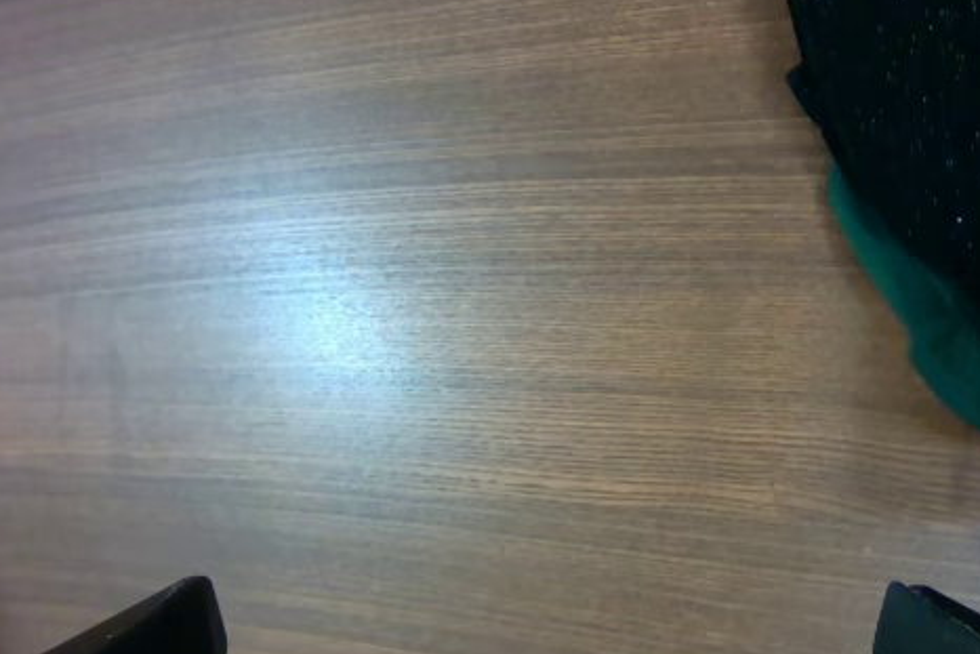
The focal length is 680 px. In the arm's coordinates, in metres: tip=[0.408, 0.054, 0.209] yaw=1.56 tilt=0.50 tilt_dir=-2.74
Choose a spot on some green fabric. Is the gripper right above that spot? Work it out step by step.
Green fabric: pixel (966, 364)
Spot straight below the gripper: (673, 456)
Gap right in the image ≈ 0.118 m
Gap up in the image ≈ 0.041 m
Image right, in the arm's axes = (cos(yaw), sin(yaw)) = (cos(1.56), sin(1.56)) = (0.011, 1.000)
Image up, in the arm's axes = (-sin(yaw), cos(yaw)) = (-1.000, 0.011)
Move = gap right × image right + gap up × image up = 0.118 × (0.011, 1.000) + 0.041 × (-1.000, 0.011) = (-0.040, 0.118) m
Target = tip + move = (0.408, 0.054) + (-0.040, 0.118) = (0.368, 0.172) m
Distance to move = √((-0.040)² + 0.118²) = 0.125 m
Lined up (within 0.02 m)? 0.125 ≥ 0.02, so no
